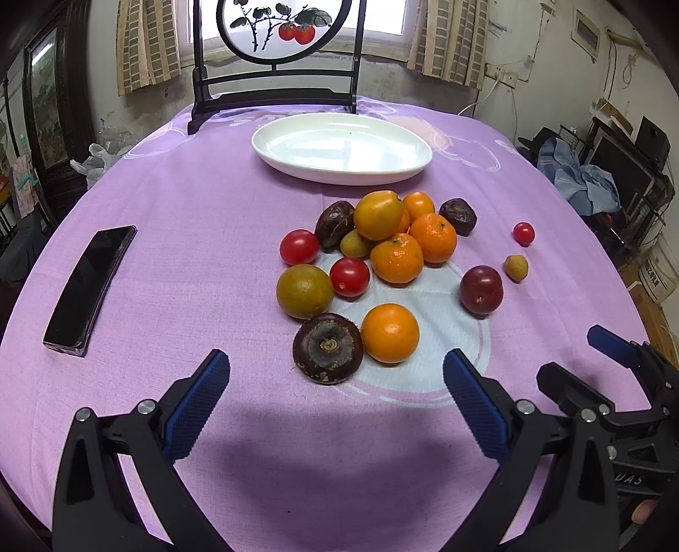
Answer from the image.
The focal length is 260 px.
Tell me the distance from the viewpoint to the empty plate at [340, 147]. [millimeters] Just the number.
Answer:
363
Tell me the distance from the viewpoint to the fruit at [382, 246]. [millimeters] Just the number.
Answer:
200
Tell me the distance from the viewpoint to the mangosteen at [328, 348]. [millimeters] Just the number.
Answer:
150
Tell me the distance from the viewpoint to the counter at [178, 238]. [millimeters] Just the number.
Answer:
227
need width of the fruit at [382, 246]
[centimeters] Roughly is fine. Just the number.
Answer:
4
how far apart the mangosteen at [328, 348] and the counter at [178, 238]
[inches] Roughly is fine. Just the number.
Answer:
8
